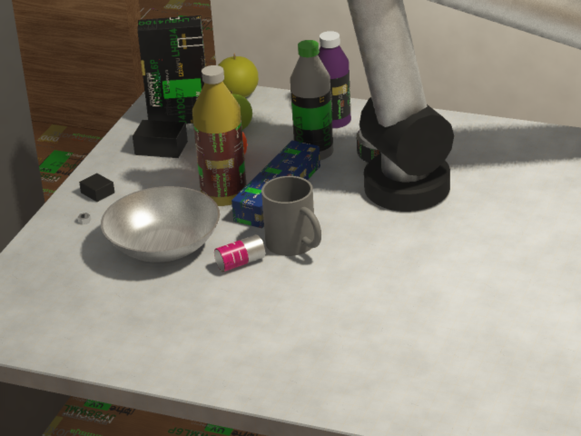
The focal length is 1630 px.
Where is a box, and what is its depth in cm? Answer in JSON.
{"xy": [279, 166], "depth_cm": 232.3}
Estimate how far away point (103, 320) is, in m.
2.099
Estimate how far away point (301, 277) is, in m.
2.154
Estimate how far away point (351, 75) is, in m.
2.824
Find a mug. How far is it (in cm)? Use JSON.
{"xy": [290, 216], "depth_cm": 216.3}
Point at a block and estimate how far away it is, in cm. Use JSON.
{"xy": [96, 187], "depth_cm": 233.5}
